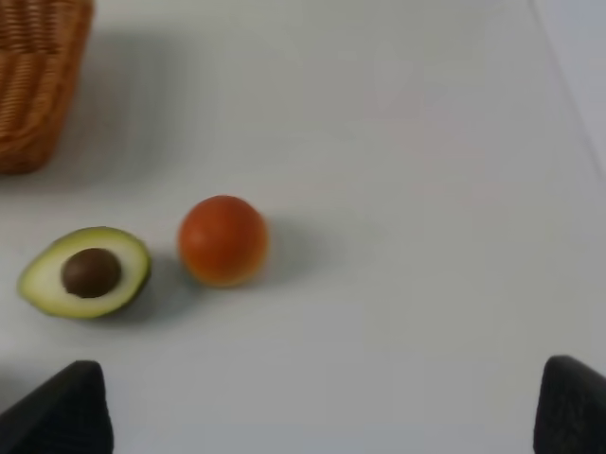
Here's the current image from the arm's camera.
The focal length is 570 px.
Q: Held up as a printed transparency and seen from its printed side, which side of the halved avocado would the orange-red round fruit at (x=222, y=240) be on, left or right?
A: right
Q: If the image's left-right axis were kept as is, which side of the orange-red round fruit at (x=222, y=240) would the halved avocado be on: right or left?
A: left
